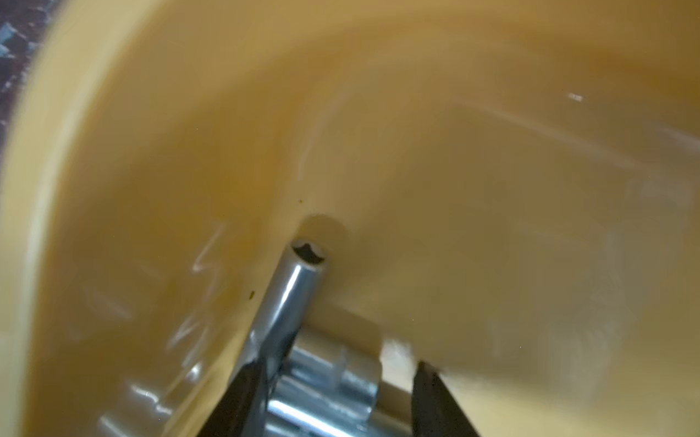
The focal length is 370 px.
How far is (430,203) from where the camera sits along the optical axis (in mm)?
93

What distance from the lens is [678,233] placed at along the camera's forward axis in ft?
0.29

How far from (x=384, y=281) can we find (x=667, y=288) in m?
0.07

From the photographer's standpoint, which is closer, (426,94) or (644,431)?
(426,94)

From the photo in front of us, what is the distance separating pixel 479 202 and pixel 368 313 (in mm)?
40

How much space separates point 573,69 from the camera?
3.09 inches

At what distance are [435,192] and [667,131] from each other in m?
0.05

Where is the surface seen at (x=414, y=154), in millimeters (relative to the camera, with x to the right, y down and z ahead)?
(15, -15, 89)

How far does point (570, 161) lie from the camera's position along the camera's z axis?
8.6 cm

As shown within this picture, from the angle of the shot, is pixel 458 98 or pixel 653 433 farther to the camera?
pixel 653 433

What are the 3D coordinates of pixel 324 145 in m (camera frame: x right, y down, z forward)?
(-0.007, -0.017, 0.090)

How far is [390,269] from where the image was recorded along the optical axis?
100 mm

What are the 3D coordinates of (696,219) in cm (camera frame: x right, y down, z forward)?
(7.7, -0.1, 8.6)

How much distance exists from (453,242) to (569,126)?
0.04m

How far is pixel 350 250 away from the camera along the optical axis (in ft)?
0.33

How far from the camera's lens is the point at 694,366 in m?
0.10

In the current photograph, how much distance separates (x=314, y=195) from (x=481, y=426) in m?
0.08

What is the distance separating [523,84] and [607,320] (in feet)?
0.19

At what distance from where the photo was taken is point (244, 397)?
0.08 meters

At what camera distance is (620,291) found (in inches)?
3.72
